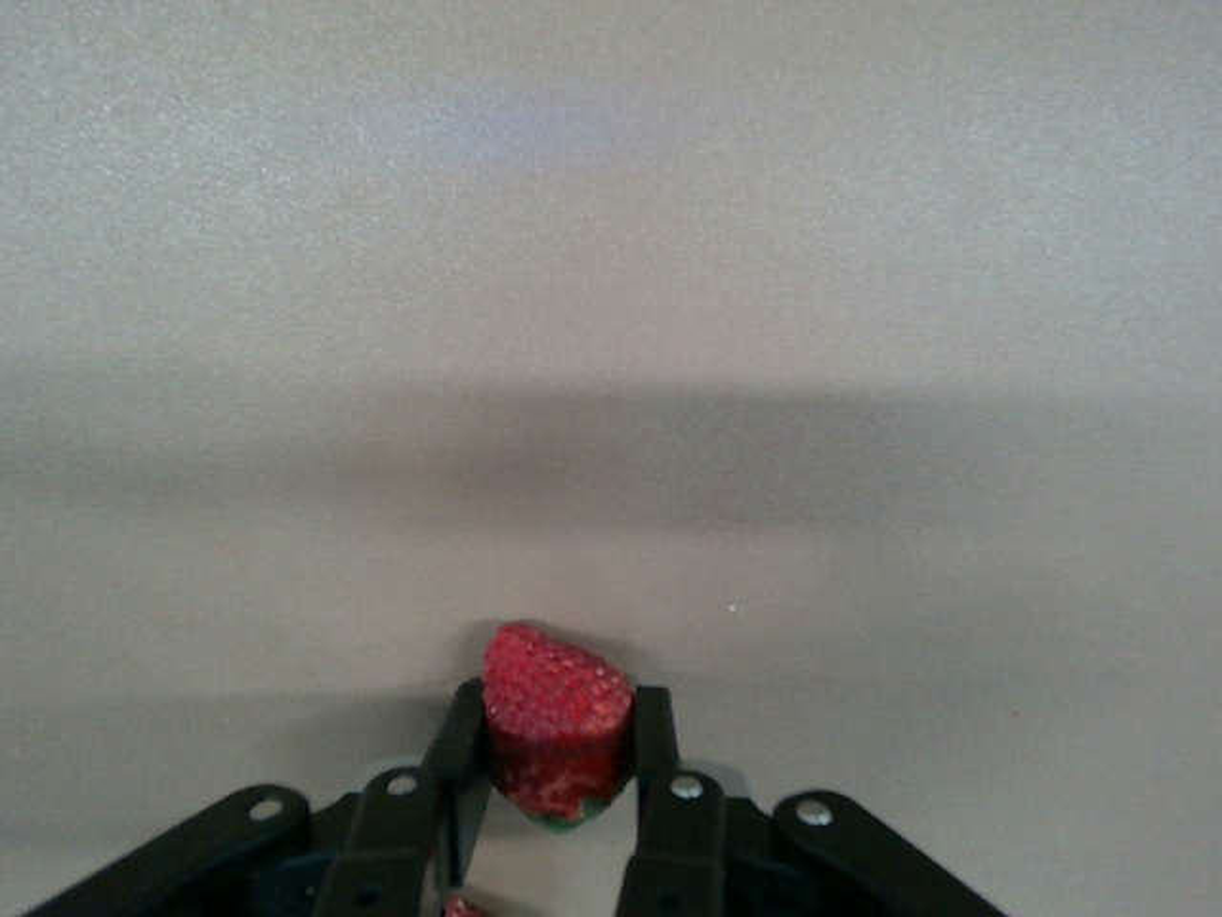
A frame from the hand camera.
**Does the red strawberry located at (558, 702) fit in 2 in of space side to side?**
Yes

